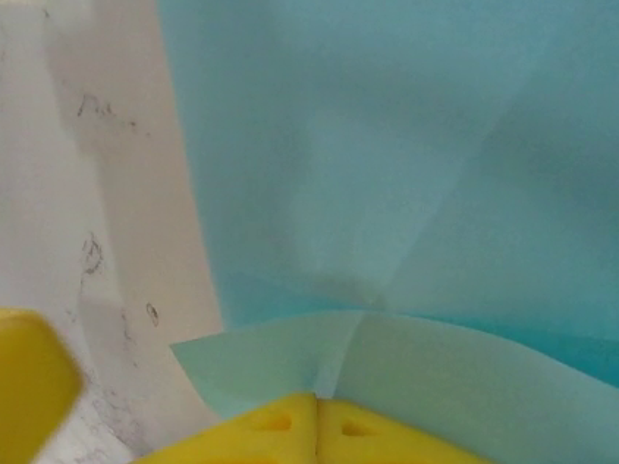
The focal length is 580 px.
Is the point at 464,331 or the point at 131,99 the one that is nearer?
the point at 464,331

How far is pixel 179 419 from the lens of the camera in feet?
0.430

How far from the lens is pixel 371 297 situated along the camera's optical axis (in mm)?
81

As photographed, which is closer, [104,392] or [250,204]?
[250,204]

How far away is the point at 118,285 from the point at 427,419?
0.084 meters

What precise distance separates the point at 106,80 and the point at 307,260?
60 millimetres

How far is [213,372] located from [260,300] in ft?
0.071

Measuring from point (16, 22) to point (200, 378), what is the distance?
0.097m

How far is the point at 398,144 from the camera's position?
0.234 feet

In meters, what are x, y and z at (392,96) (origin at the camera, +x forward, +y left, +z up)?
(0.070, -0.010, 0.017)

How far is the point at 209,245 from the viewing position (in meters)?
0.105

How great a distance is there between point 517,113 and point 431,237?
0.019 m

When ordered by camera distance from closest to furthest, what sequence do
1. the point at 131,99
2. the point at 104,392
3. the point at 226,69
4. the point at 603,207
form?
1. the point at 603,207
2. the point at 226,69
3. the point at 131,99
4. the point at 104,392

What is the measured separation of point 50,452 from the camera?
0.673 feet

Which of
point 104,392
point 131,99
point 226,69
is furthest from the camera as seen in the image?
point 104,392

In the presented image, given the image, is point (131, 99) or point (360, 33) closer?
point (360, 33)

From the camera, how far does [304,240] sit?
0.287 feet

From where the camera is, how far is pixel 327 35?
0.074 meters

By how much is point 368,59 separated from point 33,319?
62mm

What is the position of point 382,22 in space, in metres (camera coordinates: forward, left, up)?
(0.068, -0.009, 0.025)

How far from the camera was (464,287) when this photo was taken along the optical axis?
70mm

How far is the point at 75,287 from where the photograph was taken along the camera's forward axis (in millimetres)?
153

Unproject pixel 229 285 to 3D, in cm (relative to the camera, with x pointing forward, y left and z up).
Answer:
(10.4, 1.4, -1.0)
